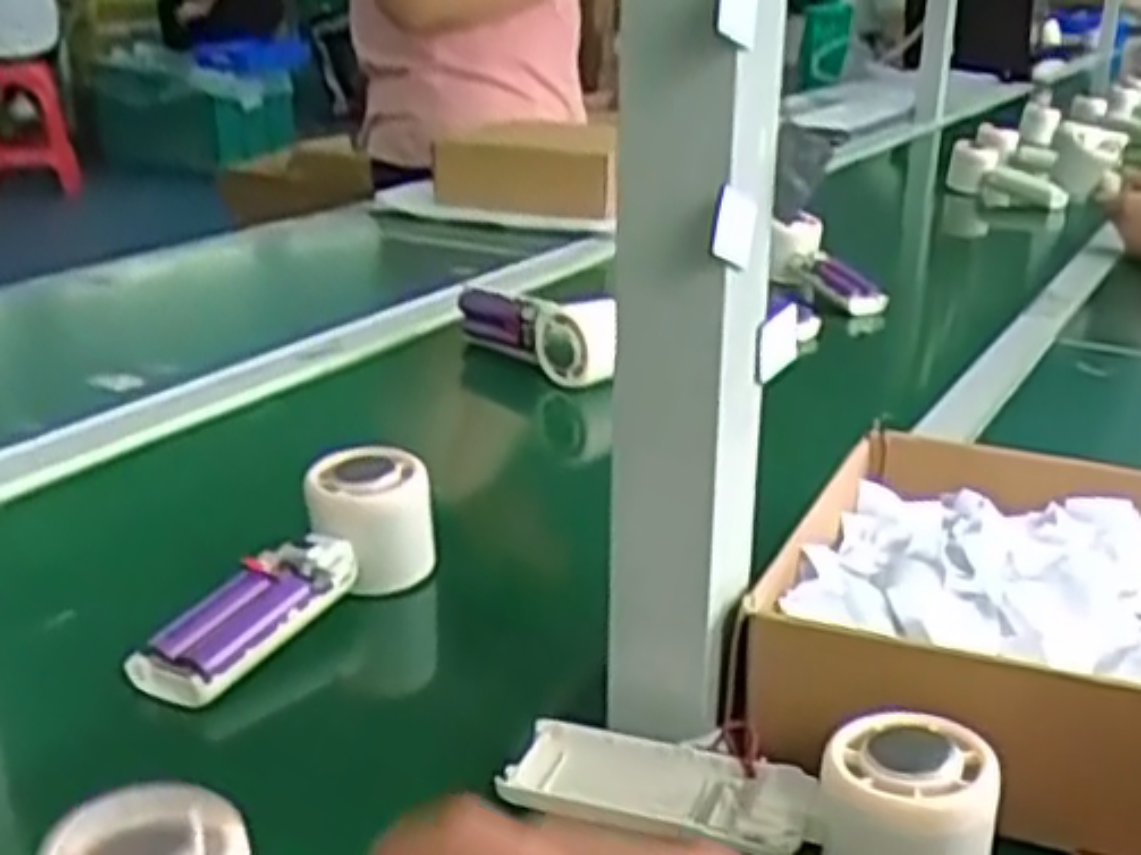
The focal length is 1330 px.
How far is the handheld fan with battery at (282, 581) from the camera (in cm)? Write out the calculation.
Edges: (123, 664), (430, 487)
True span ≈ 16.1 cm
Span in the image = √((430 − 123)² + (664 − 487)²) = 354 px
Distance from the camera = focal length × true span ÷ span in the image = 1330 × 16.1 ÷ 354 = 60.5 cm
